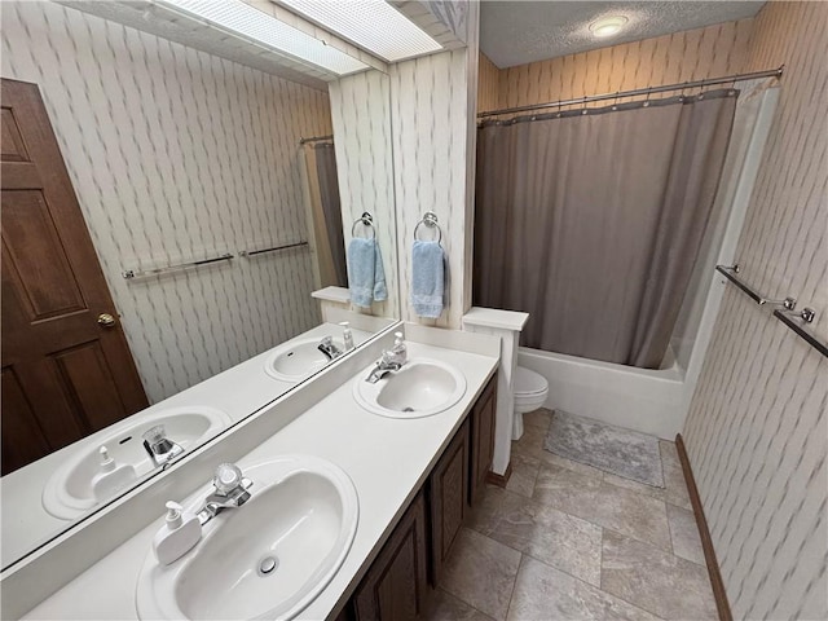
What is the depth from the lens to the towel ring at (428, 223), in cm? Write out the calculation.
Opposite edges: (432, 211), (415, 241)
True size parallel to the image plane ≈ 15.1 cm
Size in pixels = √((432 − 415)² + (241 − 211)²) = 34 px
Focal length ≈ 340 px
Depth = focal length × true size ÷ size in pixels = 340 × 15.1 ÷ 34 = 151.0 cm
